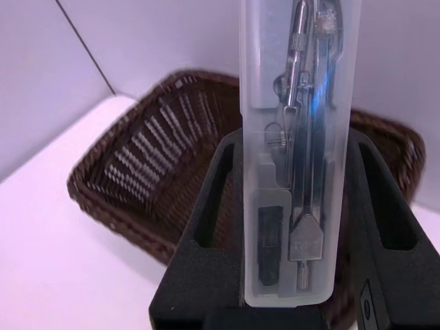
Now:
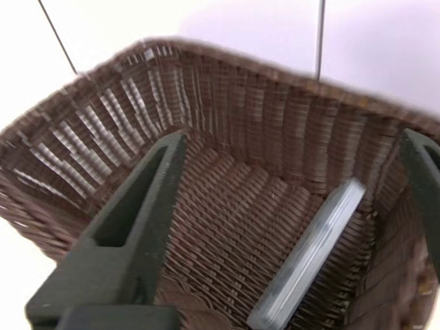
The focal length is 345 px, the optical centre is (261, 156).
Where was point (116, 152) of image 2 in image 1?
[161, 164]
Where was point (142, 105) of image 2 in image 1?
[177, 124]
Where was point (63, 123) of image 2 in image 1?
[123, 147]
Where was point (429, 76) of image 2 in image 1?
[391, 93]
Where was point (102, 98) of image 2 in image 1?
[148, 124]
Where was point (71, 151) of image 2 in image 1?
[130, 167]
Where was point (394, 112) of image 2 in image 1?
[370, 120]
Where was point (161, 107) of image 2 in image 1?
[192, 124]
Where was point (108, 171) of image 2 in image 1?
[157, 179]
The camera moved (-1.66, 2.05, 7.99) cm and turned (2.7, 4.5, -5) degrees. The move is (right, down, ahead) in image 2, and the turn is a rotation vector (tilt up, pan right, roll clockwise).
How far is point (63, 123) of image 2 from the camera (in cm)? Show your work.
Same point in image 1: (123, 147)
Lens distortion: small
Corrected for the turn = (123, 147) rotated by (-2.7, -4.5, 5) degrees = (91, 150)
Shift in x = 91 - 63 = 28 px
Pixels from centre = 91 - 261 = -170 px
Depth = (focal length * move right - pixels from centre * move ahead) / shift = (345 * (-1.66) - (-170) * 7.99) / 28 = (-572.7 - (-1358.3)) / 28 = 785.6 / 28 = 28.1 cm
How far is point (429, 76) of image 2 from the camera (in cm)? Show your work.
Same point in image 1: (391, 93)
Lens distortion: small
Corrected for the turn = (391, 93) rotated by (-2.7, -4.5, 5) degrees = (364, 121)
Shift in x = 364 - 429 = -65 px
Pixels from centre = 364 - 261 = 103 px
Depth = (focal length * move right - pixels from centre * move ahead) / shift = (345 * (-1.66) - 103 * 7.99) / (-65) = (-572.7 - 822.97) / (-65) = -1395.67 / (-65) = 21.5 cm
